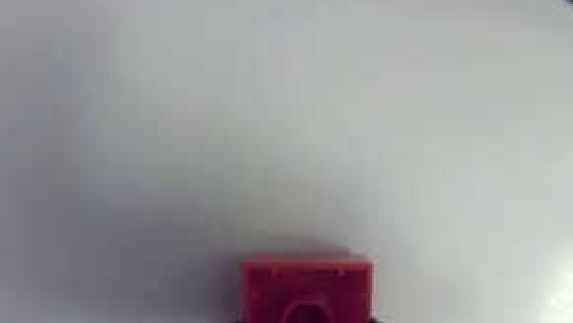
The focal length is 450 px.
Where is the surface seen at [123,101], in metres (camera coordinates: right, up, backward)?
(-0.052, 0.020, -0.136)

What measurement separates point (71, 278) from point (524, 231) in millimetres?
145

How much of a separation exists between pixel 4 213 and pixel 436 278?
0.479 ft

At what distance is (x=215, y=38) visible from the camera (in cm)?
13.5

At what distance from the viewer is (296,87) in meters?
0.13

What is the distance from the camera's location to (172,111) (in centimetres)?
13.4

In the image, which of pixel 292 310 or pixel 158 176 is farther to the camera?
pixel 158 176

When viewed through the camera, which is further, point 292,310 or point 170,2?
point 170,2

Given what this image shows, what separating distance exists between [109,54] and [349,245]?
3.87 inches

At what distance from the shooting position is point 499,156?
0.12m

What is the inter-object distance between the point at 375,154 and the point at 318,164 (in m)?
0.02

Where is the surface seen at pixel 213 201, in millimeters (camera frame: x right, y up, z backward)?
(-21, -12, -130)

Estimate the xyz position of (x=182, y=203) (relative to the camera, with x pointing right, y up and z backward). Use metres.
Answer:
(-0.031, -0.012, -0.131)

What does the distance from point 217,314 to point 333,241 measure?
0.134 ft

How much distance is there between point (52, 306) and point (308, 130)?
0.10 metres

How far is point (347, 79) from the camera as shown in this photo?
0.13 meters

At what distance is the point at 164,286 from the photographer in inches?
5.07

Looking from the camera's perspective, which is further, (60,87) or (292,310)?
(60,87)

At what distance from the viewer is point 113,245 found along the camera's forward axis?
13.1 centimetres

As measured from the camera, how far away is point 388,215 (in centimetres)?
12.5

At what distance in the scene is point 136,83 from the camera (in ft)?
0.45
